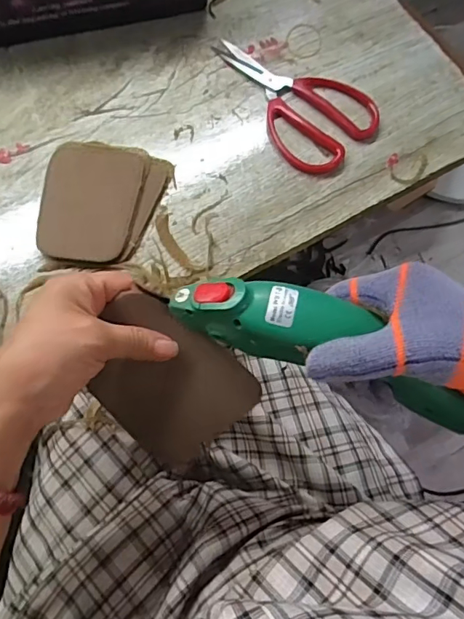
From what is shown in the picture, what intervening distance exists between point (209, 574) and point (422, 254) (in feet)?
2.892

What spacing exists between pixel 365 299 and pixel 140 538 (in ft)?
0.781

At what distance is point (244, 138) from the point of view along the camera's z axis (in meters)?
0.490

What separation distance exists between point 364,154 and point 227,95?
6.05 inches

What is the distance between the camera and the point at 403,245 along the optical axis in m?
1.066

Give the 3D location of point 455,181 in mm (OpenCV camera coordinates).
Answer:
(520, -297, 1137)

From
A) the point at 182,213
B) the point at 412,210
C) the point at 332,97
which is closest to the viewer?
the point at 182,213

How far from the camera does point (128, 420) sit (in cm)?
32.4

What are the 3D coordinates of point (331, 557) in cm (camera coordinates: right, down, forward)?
(5.4, 13.5, 26.7)

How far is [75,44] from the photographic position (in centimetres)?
52.2

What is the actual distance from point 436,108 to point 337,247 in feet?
1.814

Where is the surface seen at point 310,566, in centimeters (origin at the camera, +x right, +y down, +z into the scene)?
(4.3, 14.2, 27.0)

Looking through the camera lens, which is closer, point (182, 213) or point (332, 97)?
point (182, 213)

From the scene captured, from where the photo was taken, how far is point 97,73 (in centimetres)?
51.1

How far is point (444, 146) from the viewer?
49.9 centimetres

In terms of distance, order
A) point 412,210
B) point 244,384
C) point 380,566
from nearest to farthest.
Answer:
point 380,566 → point 244,384 → point 412,210

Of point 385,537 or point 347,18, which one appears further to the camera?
point 347,18

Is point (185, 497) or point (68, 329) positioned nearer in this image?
point (68, 329)

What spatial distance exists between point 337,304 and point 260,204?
20.1 cm

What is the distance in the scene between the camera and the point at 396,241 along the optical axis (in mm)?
1066

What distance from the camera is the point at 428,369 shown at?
259 millimetres

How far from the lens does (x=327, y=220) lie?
0.463m

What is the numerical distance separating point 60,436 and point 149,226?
19.8cm
